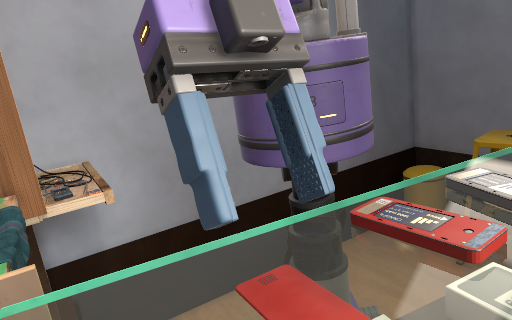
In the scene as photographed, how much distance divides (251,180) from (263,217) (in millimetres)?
221

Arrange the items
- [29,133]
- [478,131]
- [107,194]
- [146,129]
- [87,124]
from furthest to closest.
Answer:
[478,131], [146,129], [87,124], [29,133], [107,194]

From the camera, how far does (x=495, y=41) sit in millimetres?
2035

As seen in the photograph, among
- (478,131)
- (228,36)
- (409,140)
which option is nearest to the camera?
(228,36)

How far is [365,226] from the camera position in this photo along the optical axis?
341mm

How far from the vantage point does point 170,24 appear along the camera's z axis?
0.686 feet

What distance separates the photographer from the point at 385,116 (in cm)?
245.2

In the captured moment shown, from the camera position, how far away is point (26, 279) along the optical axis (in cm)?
55.7

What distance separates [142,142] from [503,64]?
1.859 metres

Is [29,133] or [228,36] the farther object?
[29,133]

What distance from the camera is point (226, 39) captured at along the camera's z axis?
0.215m

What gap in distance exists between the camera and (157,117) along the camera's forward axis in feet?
5.701

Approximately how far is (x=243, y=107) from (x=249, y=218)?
1.229 metres

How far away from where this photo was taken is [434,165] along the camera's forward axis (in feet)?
8.304

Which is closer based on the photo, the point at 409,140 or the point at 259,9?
the point at 259,9

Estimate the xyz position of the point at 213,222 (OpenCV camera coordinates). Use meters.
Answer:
(-0.023, 0.033, 0.208)

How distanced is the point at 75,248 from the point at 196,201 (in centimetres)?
163.9

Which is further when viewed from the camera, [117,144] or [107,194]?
[117,144]

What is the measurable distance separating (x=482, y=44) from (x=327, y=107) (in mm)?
1732

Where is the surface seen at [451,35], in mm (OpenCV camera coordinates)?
(1116, -711, 2231)

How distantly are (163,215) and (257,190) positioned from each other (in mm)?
509

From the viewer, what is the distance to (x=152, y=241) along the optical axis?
180.5cm

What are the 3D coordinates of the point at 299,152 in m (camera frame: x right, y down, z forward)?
(0.028, -0.005, 0.252)
